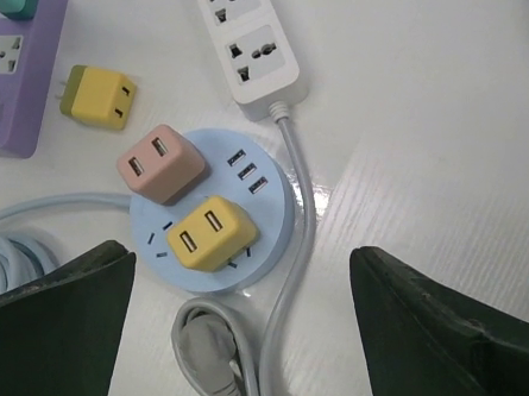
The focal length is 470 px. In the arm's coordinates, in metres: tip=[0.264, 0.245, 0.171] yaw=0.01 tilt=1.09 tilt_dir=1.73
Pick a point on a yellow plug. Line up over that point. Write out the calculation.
Yellow plug: at (218, 230)
Where the gripper would land: (313, 270)
Gap right in the image ≈ -0.040 m
Gap up in the image ≈ 0.019 m
Image right, in the arm's axes = (cos(yaw), sin(yaw)) = (cos(0.01), sin(0.01)) = (1.000, 0.010)
Image up, in the arm's axes = (-sin(yaw), cos(yaw)) = (-0.010, 1.000)
Move = gap right × image right + gap up × image up = -0.040 × (1.000, 0.010) + 0.019 × (-0.010, 1.000) = (-0.040, 0.019) m
Goal = tip + move = (0.264, 0.245) + (-0.040, 0.019) = (0.224, 0.264) m
Length of the move = √((-0.040)² + 0.019²) = 0.044 m
Lined up before moving (within 0.02 m)? 0.044 ≥ 0.02, so no
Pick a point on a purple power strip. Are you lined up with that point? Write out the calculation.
Purple power strip: at (17, 60)
Where the gripper would land: (313, 270)
Gap right in the image ≈ -0.225 m
Gap up in the image ≈ 0.165 m
Image right, in the arm's axes = (cos(yaw), sin(yaw)) = (cos(0.01), sin(0.01)) = (1.000, 0.010)
Image up, in the arm's axes = (-sin(yaw), cos(yaw)) = (-0.010, 1.000)
Move = gap right × image right + gap up × image up = -0.225 × (1.000, 0.010) + 0.165 × (-0.010, 1.000) = (-0.227, 0.163) m
Goal = tip + move = (0.264, 0.245) + (-0.227, 0.163) = (0.037, 0.408) m
Length of the move = √((-0.227)² + 0.163²) = 0.279 m
Lined up (within 0.02 m)? 0.279 ≥ 0.02, so no
